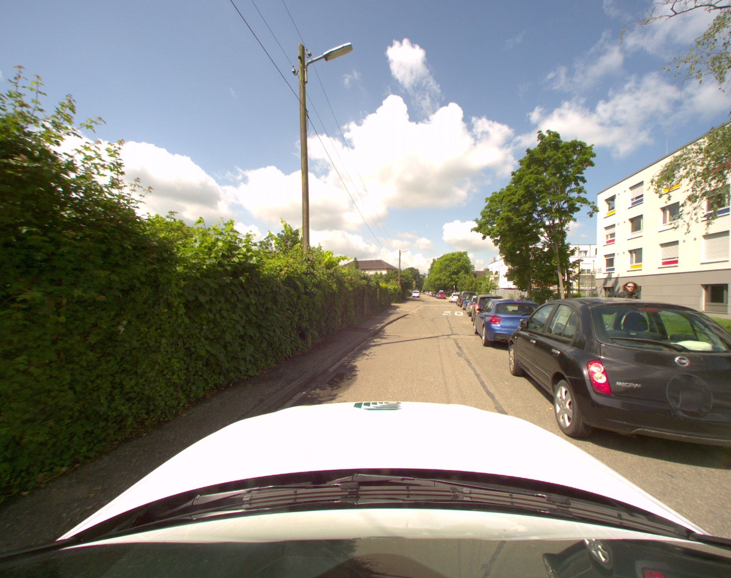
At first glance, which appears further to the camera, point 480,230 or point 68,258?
point 480,230

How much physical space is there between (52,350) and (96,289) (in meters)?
0.54

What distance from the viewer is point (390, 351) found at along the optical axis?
25.2ft

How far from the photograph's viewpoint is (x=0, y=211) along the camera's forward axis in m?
2.12

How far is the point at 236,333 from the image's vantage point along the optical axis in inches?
180

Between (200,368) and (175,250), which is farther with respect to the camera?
(200,368)

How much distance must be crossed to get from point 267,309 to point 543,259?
79.5 ft

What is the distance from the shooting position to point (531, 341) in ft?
14.2

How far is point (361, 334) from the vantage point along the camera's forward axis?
10189 mm

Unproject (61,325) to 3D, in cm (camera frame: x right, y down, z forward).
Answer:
(-249, 30, 244)

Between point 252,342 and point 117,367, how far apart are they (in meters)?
2.35

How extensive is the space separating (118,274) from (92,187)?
29.8 inches

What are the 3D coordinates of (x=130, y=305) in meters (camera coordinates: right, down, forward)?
(-2.35, 0.17, 2.97)

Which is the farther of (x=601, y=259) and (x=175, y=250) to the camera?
(x=601, y=259)

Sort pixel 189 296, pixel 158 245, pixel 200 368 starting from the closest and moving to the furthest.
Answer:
1. pixel 158 245
2. pixel 189 296
3. pixel 200 368

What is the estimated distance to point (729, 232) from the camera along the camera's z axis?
56.2ft

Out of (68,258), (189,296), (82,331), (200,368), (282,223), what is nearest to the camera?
(68,258)

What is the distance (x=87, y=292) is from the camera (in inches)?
99.4

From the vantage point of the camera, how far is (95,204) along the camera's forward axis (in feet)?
8.68

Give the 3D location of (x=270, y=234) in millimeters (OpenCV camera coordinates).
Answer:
(-2754, -1545, 8493)

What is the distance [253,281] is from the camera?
16.9 feet

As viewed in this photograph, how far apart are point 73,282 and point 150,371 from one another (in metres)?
1.18

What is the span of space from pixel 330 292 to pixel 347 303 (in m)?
3.79
